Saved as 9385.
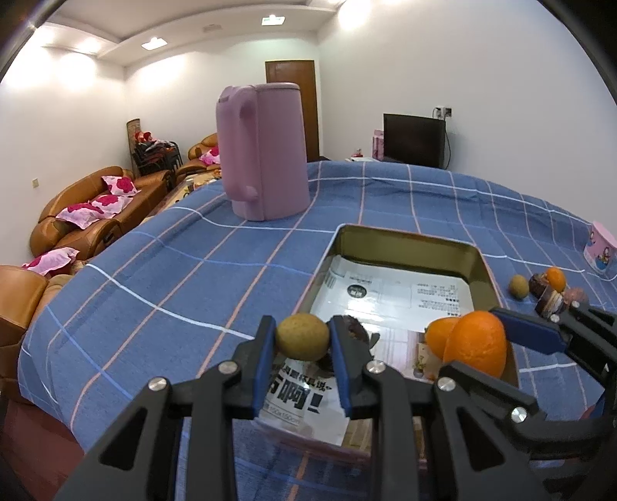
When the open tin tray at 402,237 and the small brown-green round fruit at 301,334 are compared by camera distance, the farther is the open tin tray.
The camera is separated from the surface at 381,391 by 65 millimeters.
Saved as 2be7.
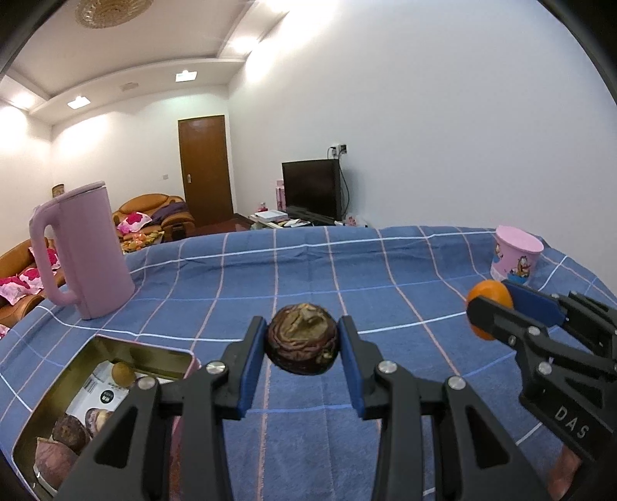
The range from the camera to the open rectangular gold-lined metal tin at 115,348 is 181 millimeters.
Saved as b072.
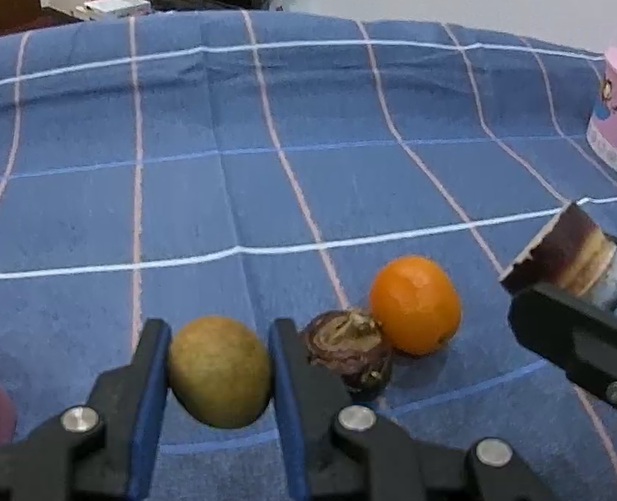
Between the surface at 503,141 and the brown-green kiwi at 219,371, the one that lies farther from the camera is the surface at 503,141.
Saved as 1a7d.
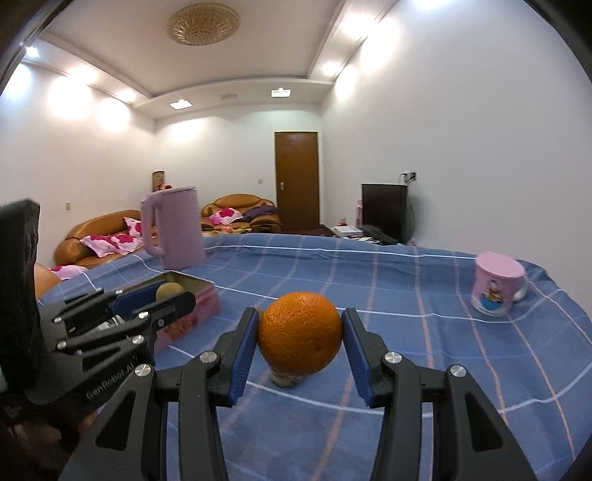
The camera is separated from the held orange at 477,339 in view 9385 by 85 millimeters.
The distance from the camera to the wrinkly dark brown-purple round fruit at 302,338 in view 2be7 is 103 millimeters.
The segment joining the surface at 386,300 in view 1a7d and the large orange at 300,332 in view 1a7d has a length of 310 millimeters.
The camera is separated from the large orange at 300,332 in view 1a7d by 102 millimeters.
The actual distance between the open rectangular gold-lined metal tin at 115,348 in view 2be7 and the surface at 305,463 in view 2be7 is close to 217 millimeters.
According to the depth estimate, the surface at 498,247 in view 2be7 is 300 millimeters from the camera.
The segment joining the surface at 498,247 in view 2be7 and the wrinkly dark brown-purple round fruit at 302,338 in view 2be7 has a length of 395 millimeters.
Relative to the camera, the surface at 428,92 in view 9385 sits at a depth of 1307 millimeters.
